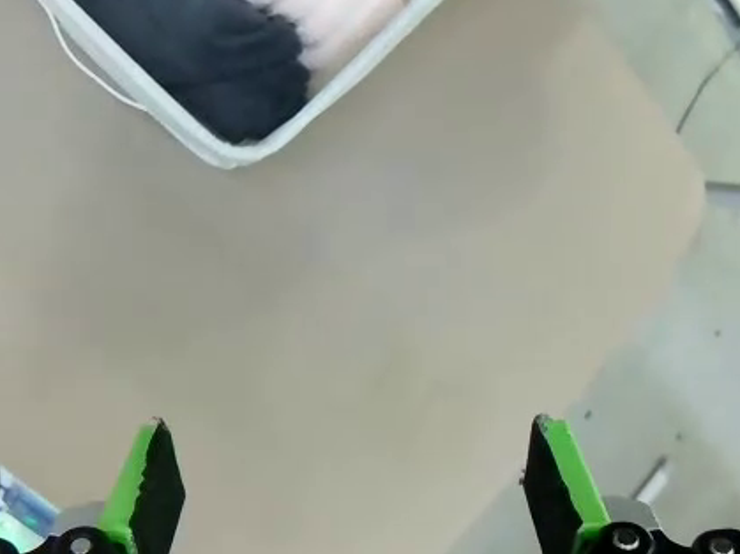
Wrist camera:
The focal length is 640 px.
Distance, the dark grey roll at column 166, row 6 to pixel column 207, row 274?
a. 0.842 metres
b. 0.400 metres
c. 0.190 metres
d. 0.090 metres
c
Where along the depth axis is pixel column 364, row 168, counting from the camera?
a. 0.468 metres
b. 0.678 metres
c. 0.984 metres
d. 0.322 metres
a
Which sits closer to the camera, pixel column 207, row 274 or the dark grey roll at column 166, row 6, in this frame?
a. the dark grey roll at column 166, row 6
b. pixel column 207, row 274
a
From pixel column 601, row 4, how far is pixel column 640, row 133?
a. 0.263 metres
b. 0.730 metres
c. 0.438 metres
d. 1.216 metres
d
Need the farther of pixel column 601, row 4 and pixel column 613, row 112 from the camera.
a. pixel column 601, row 4
b. pixel column 613, row 112
a
For this image, determine the depth of pixel column 484, row 138.
a. 0.942 metres
b. 0.494 metres
b
In this picture, how far from the camera is pixel column 640, row 133?
a. 1.103 metres
b. 0.541 metres
b
